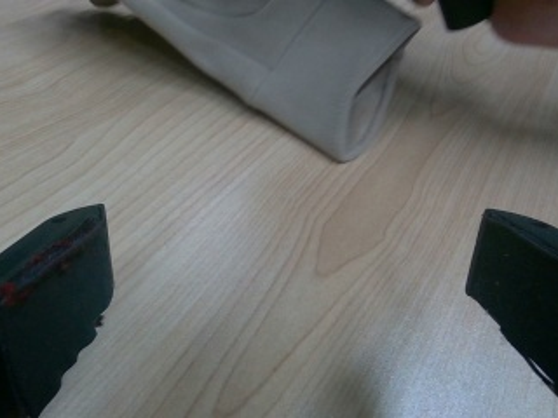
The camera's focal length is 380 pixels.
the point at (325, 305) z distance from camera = 0.13 meters.
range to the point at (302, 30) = 0.18 meters.
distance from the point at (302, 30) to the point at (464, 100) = 0.11 meters.
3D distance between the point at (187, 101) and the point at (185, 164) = 0.05 meters.
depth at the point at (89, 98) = 0.20 meters.
